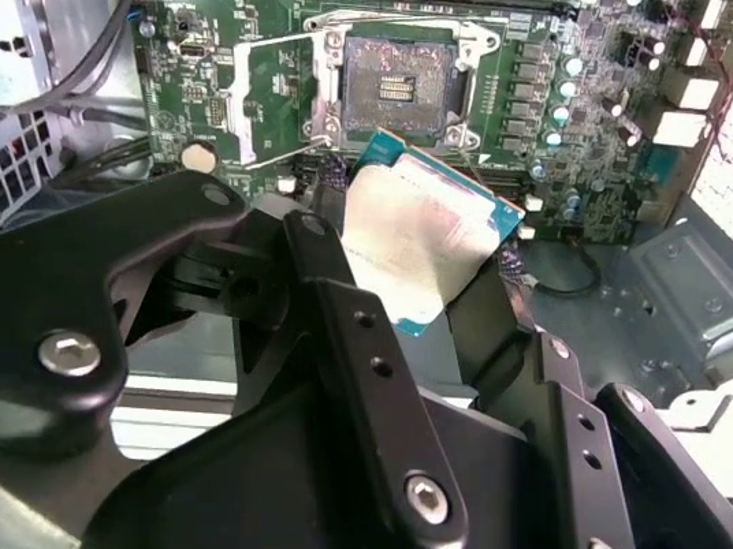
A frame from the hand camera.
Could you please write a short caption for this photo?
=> A black robotic gripper holds a processor chip near an open socket on a green motherboard.
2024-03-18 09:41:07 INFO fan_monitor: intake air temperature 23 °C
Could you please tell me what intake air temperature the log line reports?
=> 23 °C
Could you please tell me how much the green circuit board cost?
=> I'm sorry, but the photo doesn't show what the circuit board cost, so I can't tell.
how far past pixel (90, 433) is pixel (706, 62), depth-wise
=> Approximately 0.209 m
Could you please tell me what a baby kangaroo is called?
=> A joey
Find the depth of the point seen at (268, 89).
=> Approximately 0.301 m
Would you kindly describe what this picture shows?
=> The picture shows a black mechanical gripper holding a processor with a pale metallic top and blue-green edges, in front of a green motherboard with an empty socket inside a metal computer case.
